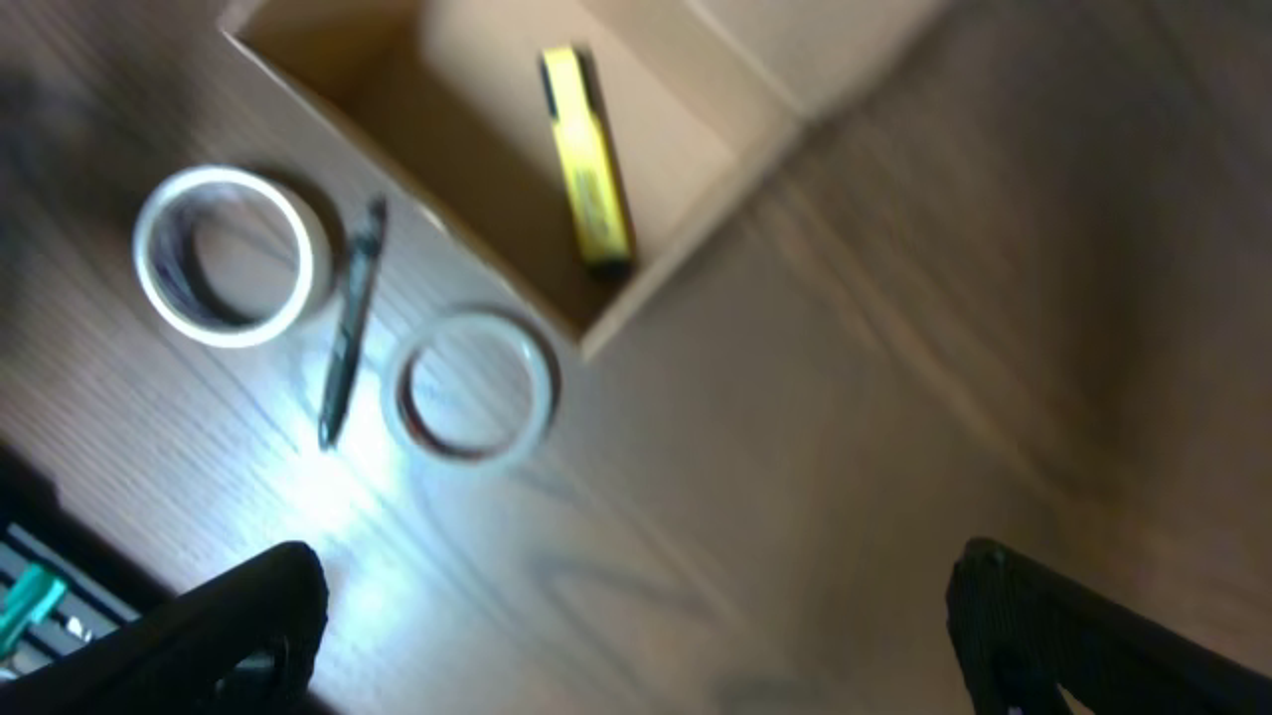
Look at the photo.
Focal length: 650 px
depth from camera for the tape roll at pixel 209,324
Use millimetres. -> 348
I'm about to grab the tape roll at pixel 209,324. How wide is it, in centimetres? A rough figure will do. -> 9
